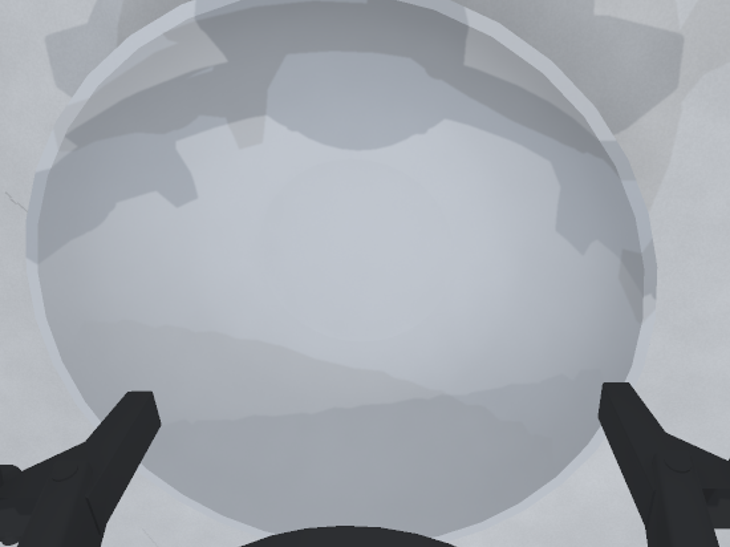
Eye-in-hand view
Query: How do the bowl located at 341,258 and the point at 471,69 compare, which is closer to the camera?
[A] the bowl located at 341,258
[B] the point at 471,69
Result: B
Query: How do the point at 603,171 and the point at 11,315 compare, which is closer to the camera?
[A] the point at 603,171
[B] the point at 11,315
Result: A
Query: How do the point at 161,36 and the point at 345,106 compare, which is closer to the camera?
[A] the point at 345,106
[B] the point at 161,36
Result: B
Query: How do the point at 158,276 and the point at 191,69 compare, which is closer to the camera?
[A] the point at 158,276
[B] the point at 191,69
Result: B
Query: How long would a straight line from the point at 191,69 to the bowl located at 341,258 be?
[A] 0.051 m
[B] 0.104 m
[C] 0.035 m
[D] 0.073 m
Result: D
